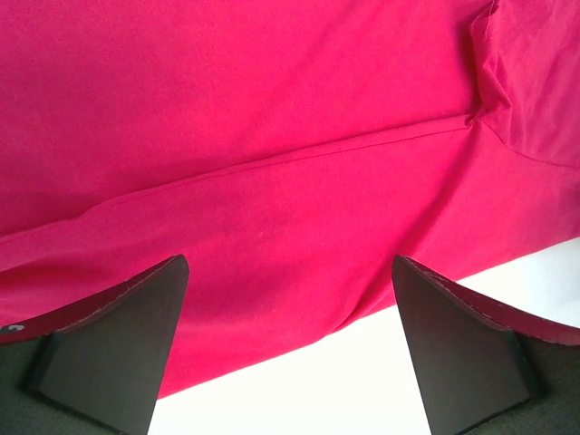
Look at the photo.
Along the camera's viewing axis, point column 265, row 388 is 24 centimeters out.
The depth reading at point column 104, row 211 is 18 centimeters.
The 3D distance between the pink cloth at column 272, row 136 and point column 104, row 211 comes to 10 centimeters.
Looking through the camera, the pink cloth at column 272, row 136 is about 21 centimeters away.
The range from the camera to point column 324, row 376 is 25 centimeters.
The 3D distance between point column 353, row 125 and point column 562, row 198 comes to 21 centimeters.
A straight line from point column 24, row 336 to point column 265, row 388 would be 20 centimeters long.
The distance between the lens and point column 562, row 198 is 30 centimeters.
